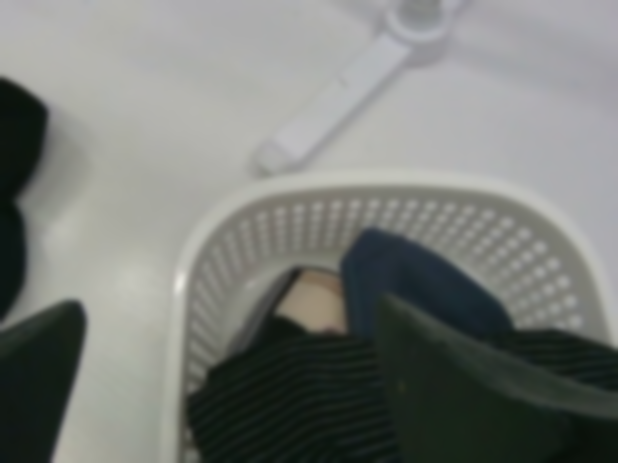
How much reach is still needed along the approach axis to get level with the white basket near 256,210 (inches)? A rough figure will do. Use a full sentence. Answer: Along the tool axis, the white basket near 256,210 sits beyond the tool tip by 5 inches.
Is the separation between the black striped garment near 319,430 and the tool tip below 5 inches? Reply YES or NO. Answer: YES
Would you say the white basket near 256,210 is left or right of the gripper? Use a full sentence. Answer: With respect to the fingers, the white basket near 256,210 is located on the right.
